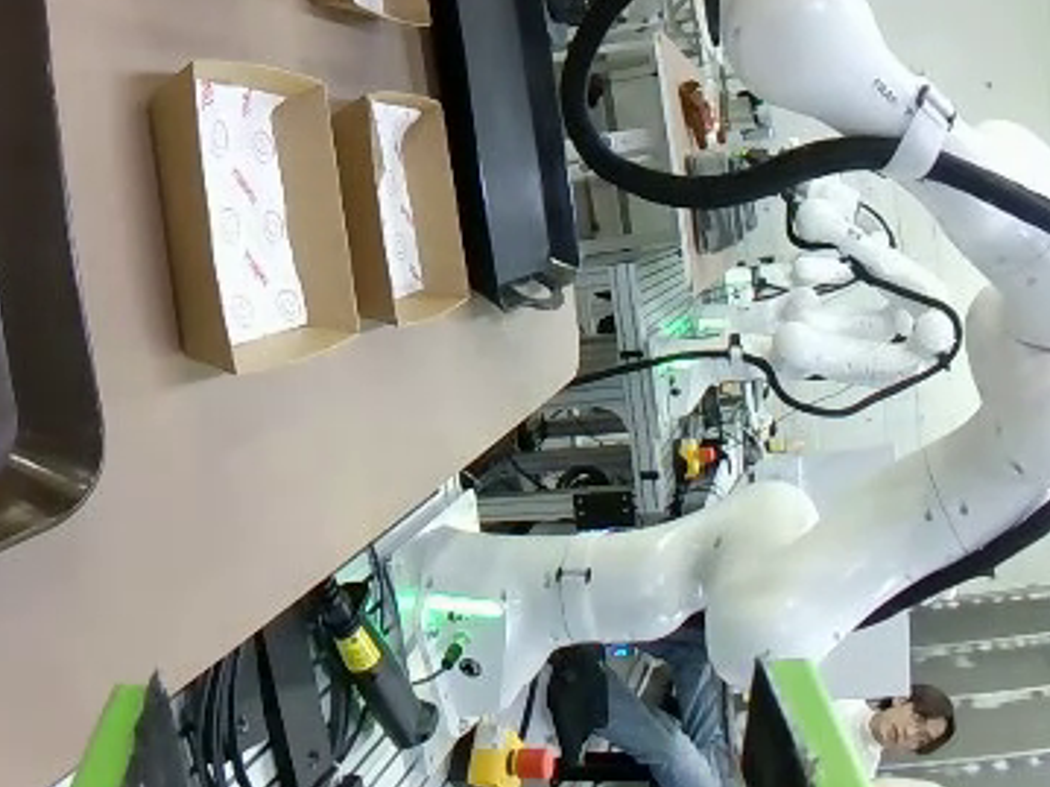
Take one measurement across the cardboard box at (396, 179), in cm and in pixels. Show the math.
Real size ≈ 15.4 cm
Opposite edges: (383, 91), (417, 320)
Apparent size = sqrt((417 - 383)^2 + (320 - 91)^2) = 232 px
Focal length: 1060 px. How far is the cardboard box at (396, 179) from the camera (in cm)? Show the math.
Distance from the camera = focal length * real size / apparent size = 1060 * 15.4 / 232 = 70.4 cm
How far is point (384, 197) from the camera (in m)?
0.704
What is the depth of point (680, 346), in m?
2.702
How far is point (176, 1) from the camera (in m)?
0.491
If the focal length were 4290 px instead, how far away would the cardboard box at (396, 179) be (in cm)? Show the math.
Distance from the camera = focal length * real size / apparent size = 4290 * 15.4 / 232 = 284.8 cm
